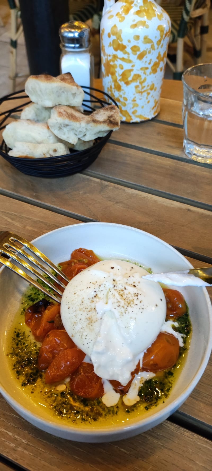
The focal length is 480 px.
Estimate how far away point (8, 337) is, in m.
0.42
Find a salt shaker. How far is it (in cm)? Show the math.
Location: (76, 52)
Edge pixels: (71, 21), (83, 85)
Apparent span = sqrt((83 - 71)**2 + (85 - 21)**2) = 65 px
Real span ~ 9.0 cm
Depth = focal length * real span / apparent span = 480 * 9.0 / 65 = 66.5 cm
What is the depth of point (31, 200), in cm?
57.7
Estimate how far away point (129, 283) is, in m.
0.43
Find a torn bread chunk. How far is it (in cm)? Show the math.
Location: (83, 123)
Edge pixels: (48, 125), (119, 120)
Apparent span = sqrt((119 - 48)**2 + (125 - 120)**2) = 71 px
Real span ~ 8.2 cm
Depth = focal length * real span / apparent span = 480 * 8.2 / 71 = 55.4 cm
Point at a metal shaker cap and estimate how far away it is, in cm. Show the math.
Location: (75, 36)
Edge pixels: (59, 33), (90, 38)
Apparent span = sqrt((90 - 59)**2 + (38 - 33)**2) = 31 px
Real span ~ 4.2 cm
Depth = focal length * real span / apparent span = 480 * 4.2 / 31 = 65.0 cm
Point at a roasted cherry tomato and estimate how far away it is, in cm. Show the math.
Location: (43, 320)
Edge pixels: (29, 327), (60, 311)
Apparent span = sqrt((60 - 29)**2 + (327 - 311)**2) = 35 px
Real span ~ 3.1 cm
Depth = focal length * real span / apparent span = 480 * 3.1 / 35 = 42.5 cm
